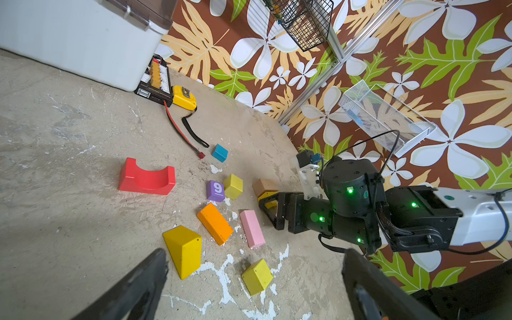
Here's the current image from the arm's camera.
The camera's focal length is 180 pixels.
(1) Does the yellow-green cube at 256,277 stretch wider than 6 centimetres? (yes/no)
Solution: no
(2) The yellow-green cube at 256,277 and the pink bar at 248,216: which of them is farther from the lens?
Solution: the pink bar
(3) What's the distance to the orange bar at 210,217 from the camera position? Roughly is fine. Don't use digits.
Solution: twenty-eight centimetres
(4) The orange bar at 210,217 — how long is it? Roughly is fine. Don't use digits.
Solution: six centimetres
